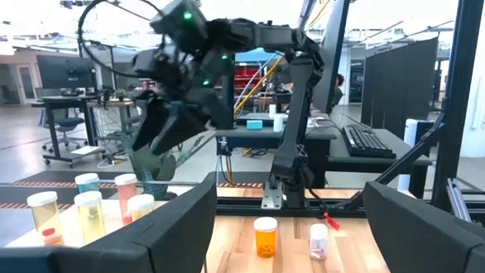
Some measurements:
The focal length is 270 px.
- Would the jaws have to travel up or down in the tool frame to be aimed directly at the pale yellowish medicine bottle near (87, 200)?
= down
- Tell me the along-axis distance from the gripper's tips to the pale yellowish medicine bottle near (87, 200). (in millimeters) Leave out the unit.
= 169
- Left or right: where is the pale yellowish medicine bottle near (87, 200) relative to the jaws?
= left
